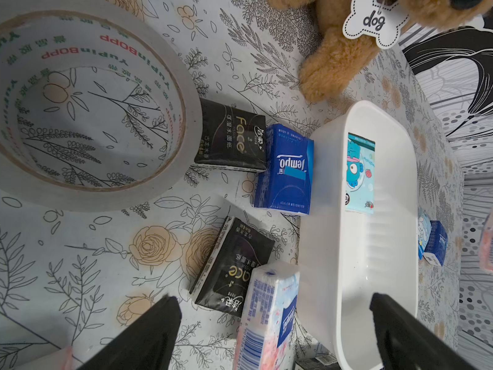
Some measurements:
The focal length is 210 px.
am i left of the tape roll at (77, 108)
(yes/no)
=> No.
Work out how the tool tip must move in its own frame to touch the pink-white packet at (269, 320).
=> 0.1 cm to the left, 5.9 cm down, 3.0 cm forward.
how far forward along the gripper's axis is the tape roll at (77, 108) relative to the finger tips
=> Approximately 7.5 cm.
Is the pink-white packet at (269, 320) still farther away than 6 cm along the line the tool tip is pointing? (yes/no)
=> No.
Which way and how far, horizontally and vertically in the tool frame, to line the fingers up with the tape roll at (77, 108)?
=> 12.1 cm to the left, 7.0 cm up.
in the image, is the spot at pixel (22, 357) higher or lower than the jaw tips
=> Lower.
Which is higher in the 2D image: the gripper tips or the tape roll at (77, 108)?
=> The tape roll at (77, 108).
